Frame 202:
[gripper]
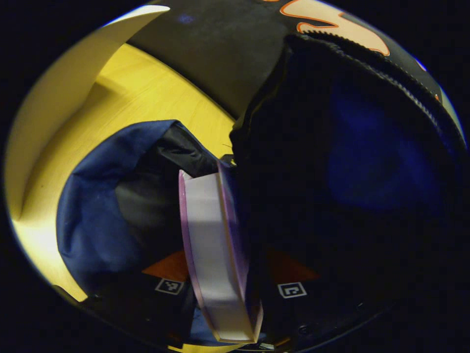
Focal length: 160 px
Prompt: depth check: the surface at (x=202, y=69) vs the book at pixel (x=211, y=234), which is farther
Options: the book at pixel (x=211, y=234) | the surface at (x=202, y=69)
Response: the surface at (x=202, y=69)

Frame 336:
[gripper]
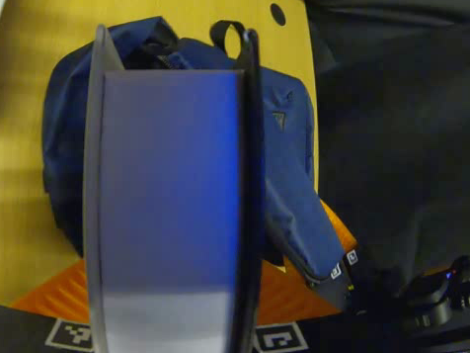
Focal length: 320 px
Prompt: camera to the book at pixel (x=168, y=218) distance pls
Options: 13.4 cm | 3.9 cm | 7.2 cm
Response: 7.2 cm

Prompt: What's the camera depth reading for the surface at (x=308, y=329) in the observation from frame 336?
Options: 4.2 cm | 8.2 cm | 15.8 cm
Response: 8.2 cm

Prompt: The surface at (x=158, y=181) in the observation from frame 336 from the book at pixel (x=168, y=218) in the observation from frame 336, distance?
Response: 1.0 cm

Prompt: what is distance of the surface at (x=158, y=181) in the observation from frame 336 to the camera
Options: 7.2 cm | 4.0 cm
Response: 7.2 cm

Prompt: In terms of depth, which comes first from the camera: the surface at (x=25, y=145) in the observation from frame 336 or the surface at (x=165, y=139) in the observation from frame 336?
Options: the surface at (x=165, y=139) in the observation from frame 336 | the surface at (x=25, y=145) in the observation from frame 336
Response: the surface at (x=165, y=139) in the observation from frame 336

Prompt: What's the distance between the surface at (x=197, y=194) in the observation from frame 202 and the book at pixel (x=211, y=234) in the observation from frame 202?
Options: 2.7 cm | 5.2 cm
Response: 2.7 cm

